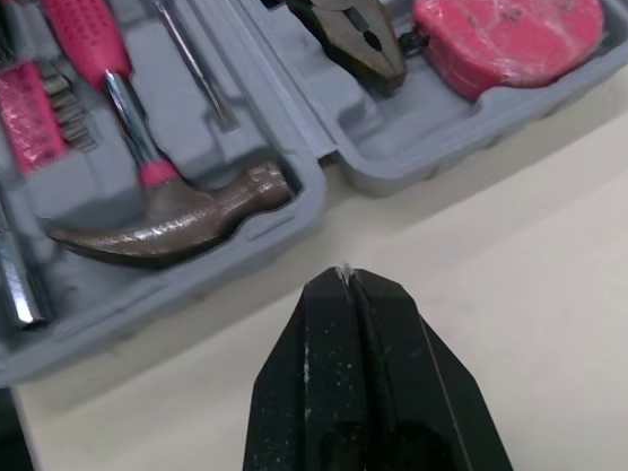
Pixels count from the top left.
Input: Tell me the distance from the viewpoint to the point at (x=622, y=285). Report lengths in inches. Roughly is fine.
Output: 6
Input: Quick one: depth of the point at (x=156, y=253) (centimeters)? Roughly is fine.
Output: 13
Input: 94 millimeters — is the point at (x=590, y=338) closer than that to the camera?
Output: No.
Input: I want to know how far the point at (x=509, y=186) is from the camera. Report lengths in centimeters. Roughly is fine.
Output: 16
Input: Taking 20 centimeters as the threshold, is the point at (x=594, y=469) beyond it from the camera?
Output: No.
